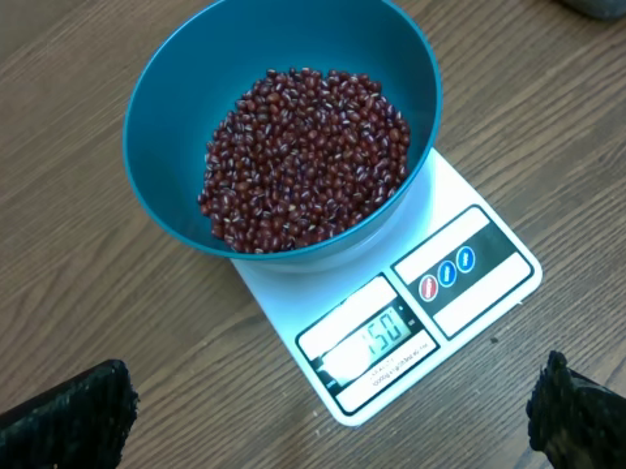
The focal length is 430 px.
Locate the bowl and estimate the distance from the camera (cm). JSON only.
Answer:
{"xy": [170, 143], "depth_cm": 25.9}

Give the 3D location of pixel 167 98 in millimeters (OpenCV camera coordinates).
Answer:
(-85, -80, 255)

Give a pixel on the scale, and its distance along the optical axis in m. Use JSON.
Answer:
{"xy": [470, 282], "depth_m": 0.248}

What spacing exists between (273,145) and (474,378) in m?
0.189

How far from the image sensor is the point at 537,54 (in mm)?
310

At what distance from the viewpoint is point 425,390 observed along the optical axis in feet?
0.817

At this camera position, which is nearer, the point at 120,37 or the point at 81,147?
the point at 81,147

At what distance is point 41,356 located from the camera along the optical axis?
31.5 cm

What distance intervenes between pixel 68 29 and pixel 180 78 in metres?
0.266

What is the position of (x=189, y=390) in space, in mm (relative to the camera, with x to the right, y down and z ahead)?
(-80, 102, 281)

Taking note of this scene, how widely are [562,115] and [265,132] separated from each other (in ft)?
0.687

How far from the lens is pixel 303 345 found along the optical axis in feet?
0.837

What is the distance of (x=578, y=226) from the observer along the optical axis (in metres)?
0.261

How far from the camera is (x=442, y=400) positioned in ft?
0.804

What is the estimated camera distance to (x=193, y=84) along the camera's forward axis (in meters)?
0.266

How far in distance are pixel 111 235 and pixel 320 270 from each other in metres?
0.180

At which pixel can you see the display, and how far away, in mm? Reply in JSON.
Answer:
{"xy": [371, 341], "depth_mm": 249}

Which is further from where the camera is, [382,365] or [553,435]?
[382,365]

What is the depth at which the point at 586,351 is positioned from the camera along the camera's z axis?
0.776ft

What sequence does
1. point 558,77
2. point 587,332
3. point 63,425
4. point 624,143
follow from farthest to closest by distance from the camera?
point 558,77 > point 624,143 > point 587,332 > point 63,425
